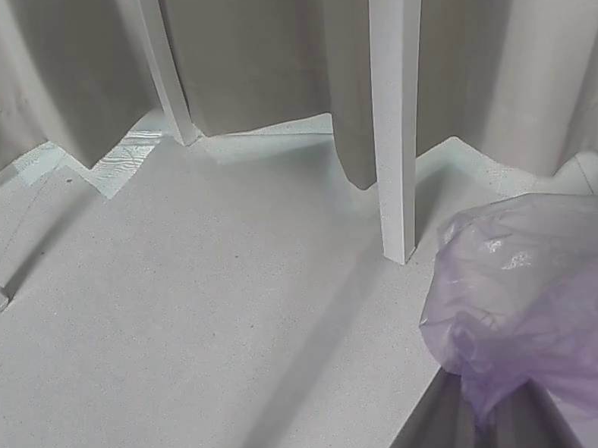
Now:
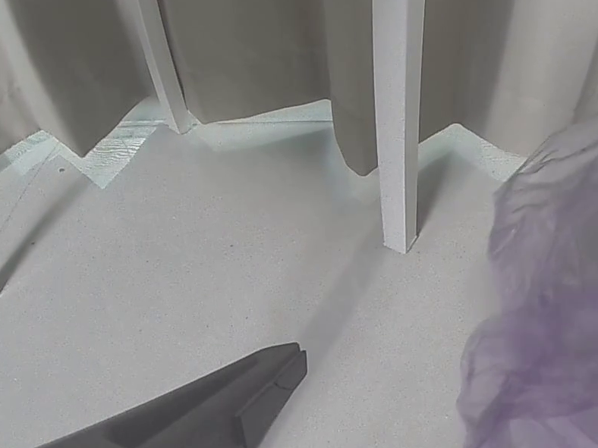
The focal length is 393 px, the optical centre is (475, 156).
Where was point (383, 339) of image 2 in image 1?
[382, 347]
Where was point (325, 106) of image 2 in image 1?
[326, 120]
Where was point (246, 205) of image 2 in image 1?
[250, 217]
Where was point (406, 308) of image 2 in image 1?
[404, 318]
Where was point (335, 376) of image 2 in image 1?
[337, 382]
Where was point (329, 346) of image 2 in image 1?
[331, 354]
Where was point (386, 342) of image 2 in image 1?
[385, 350]
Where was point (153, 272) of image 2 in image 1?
[161, 282]
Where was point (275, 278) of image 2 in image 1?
[278, 288]
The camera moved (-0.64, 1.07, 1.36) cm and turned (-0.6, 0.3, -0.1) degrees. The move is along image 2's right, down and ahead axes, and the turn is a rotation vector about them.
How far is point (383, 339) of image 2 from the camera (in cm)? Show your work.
Match in image 1: (382, 347)
Lens distortion: too large to triangulate
Estimated depth ≈ 33.0 cm
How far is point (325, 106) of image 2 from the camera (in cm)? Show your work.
Match in image 1: (326, 120)
Lens distortion: too large to triangulate
Estimated depth ≈ 53.6 cm
